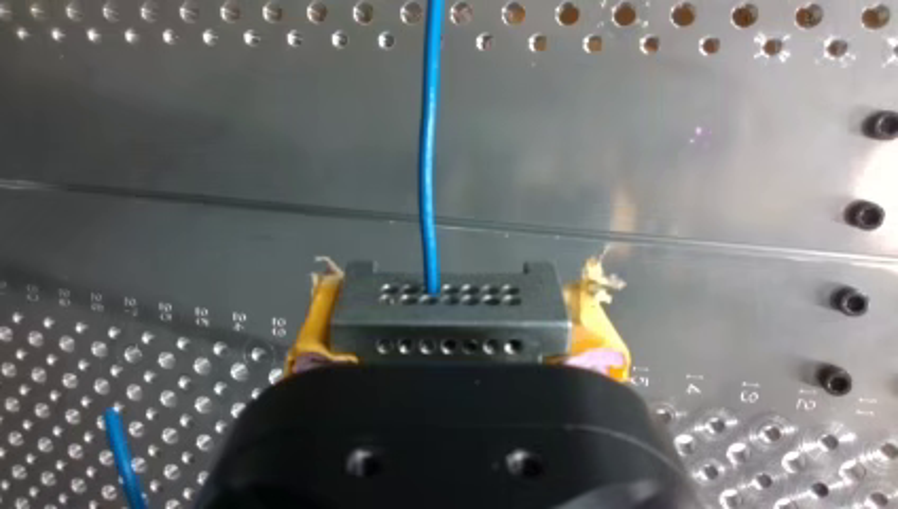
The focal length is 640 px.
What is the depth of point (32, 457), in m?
0.352
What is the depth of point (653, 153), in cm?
23.6
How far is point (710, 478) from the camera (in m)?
0.253
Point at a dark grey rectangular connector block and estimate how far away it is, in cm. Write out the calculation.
Position in the image: (494, 319)
Edges: (335, 311), (566, 311)
Size in the image = 566 - 335 = 231 px
Actual size ≈ 4.1 cm
Distance from the camera = focal length * actual size / size in the image = 640 * 4.1 / 231 = 11.4 cm
